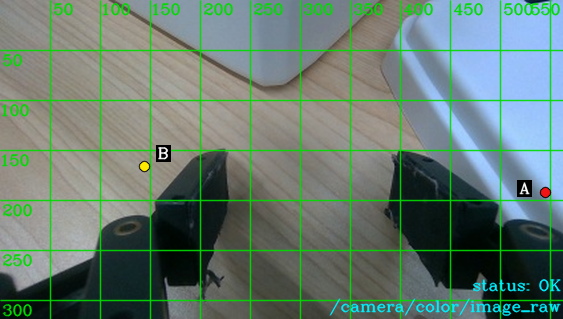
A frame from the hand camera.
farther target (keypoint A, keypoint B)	keypoint B
